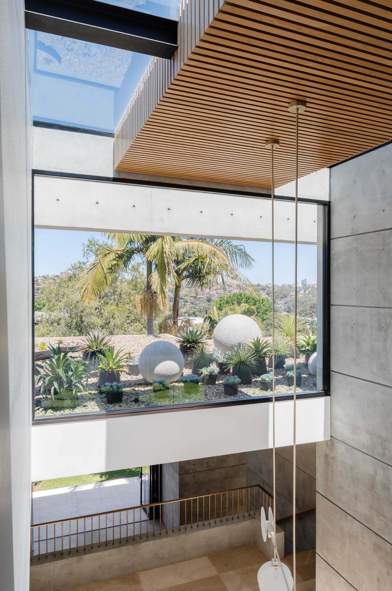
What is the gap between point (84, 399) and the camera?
15.7ft

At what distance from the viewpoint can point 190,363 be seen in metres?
5.31

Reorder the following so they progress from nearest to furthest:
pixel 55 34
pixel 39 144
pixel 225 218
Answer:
pixel 55 34 → pixel 39 144 → pixel 225 218

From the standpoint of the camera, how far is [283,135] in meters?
3.68

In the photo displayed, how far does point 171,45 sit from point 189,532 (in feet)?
24.8

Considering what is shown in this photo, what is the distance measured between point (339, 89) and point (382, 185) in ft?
7.67

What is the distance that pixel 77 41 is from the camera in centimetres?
303

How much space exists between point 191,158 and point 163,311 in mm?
1966

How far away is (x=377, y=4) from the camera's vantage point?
2.00 metres

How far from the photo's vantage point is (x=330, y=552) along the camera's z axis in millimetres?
5430

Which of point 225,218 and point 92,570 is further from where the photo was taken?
point 92,570

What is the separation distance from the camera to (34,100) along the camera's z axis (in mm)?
3973

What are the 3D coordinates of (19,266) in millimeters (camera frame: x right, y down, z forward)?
(-833, -139, 1910)

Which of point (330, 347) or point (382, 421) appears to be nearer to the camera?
point (382, 421)

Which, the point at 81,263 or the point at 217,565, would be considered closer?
the point at 81,263

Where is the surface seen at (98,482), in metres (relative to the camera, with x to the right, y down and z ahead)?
(-2.68, 5.18, 11.16)

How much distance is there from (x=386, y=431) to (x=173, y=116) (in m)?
4.09

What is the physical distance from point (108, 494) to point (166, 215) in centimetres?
830

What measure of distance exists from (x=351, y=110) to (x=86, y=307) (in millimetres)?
3603

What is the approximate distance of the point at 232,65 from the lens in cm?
251

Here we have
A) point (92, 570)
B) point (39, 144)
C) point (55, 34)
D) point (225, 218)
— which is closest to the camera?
point (55, 34)

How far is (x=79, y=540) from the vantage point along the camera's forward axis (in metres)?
7.52

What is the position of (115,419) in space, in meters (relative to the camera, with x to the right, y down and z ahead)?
(-0.96, 1.48, 4.80)
